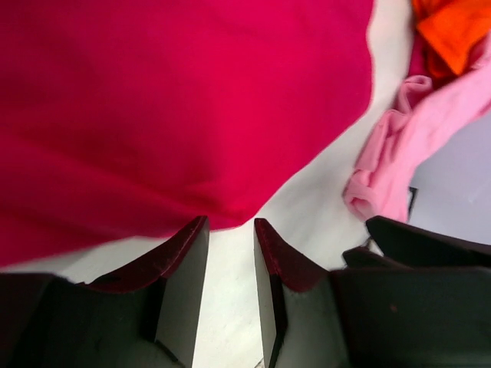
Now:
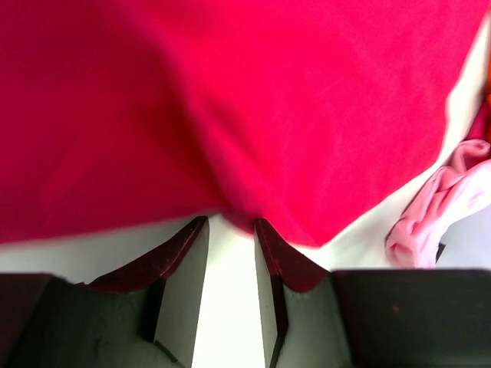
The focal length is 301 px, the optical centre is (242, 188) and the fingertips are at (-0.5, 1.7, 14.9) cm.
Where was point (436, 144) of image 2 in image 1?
[365, 89]
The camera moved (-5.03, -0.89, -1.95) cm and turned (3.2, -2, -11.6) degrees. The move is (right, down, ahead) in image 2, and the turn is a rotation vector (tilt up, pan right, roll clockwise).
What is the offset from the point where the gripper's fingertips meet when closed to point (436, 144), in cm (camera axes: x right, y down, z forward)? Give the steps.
Match in image 1: (365, 89)
Lens distortion: small
Corrected for the turn = (365, 89) rotated by (-3.2, 2, 11.6) degrees = (391, 133)
Disparity in x = 391 - 436 = -45 px
Pixels from centre = 391 - 242 = 149 px
Depth = (focal length · move right - pixels from centre · move ahead) / disparity = (301 · (-5.03) - 149 · (-1.95)) / (-45) = (-1514.03 - (-290.55)) / (-45) = -1223.48 / (-45) = 27.2 cm
Right of the camera ≈ 17.9 cm
Down from the camera ≈ -4.0 cm
Offset = (right, down, depth) - fingertips = (17.9, -4.0, 27.2) - (-0.5, 1.7, 14.9) = (18.4, -5.7, 12.3) cm
Between the fingers? no
